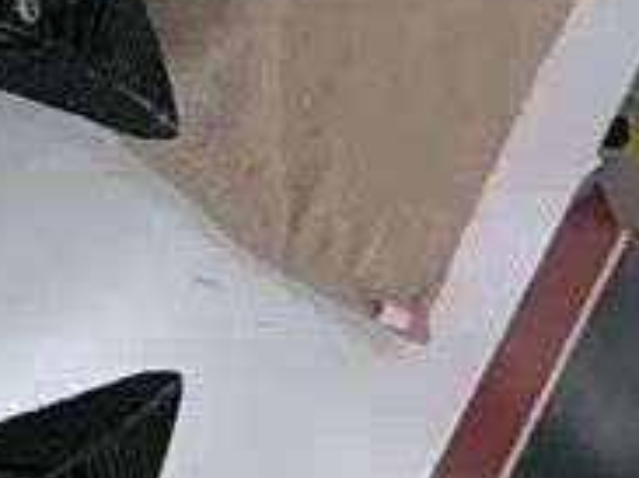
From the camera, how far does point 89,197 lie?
12.29 inches

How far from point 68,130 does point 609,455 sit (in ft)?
14.609

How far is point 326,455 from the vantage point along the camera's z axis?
479 mm

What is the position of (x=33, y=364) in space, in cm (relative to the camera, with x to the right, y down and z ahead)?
(-10.9, 4.9, 31.7)

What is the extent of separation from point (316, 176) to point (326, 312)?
0.090 metres

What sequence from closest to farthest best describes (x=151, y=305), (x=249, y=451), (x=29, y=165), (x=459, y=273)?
(x=29, y=165) → (x=151, y=305) → (x=249, y=451) → (x=459, y=273)

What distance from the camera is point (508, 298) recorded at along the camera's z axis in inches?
23.67

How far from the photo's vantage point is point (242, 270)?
381 mm

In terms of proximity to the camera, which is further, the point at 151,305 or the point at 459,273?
the point at 459,273

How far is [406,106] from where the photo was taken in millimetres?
419

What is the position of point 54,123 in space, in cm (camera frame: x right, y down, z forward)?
(-9.4, -4.2, 29.6)

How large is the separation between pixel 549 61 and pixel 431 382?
0.828ft

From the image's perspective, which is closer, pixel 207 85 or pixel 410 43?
pixel 207 85

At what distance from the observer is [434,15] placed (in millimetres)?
410

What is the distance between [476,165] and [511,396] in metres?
2.459

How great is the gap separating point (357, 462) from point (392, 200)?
188 mm

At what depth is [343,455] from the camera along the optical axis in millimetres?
495

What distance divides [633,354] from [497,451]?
1474 millimetres

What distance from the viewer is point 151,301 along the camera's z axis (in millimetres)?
348

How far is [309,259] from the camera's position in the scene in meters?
0.403

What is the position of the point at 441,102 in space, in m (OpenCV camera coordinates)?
(0.072, -0.080, 0.440)

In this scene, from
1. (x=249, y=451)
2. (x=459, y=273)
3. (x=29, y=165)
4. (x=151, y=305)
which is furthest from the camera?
(x=459, y=273)
